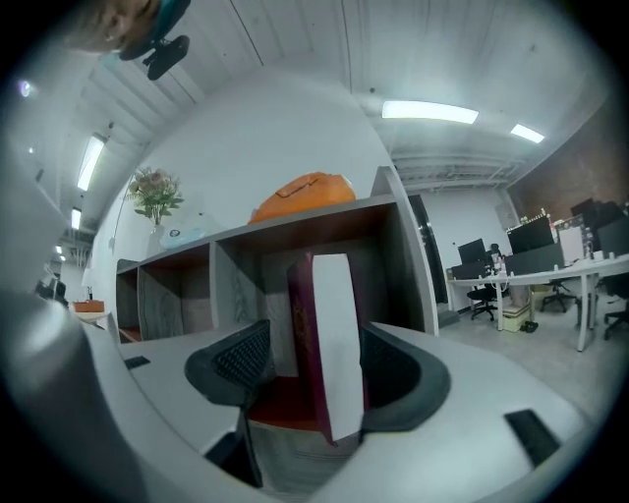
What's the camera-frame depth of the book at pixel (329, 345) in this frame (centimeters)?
11.5
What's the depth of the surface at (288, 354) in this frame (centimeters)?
26.2
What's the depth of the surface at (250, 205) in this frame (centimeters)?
35.7
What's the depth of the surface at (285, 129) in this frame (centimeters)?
40.3
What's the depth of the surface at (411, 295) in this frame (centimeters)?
15.1
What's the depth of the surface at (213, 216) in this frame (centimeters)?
37.8
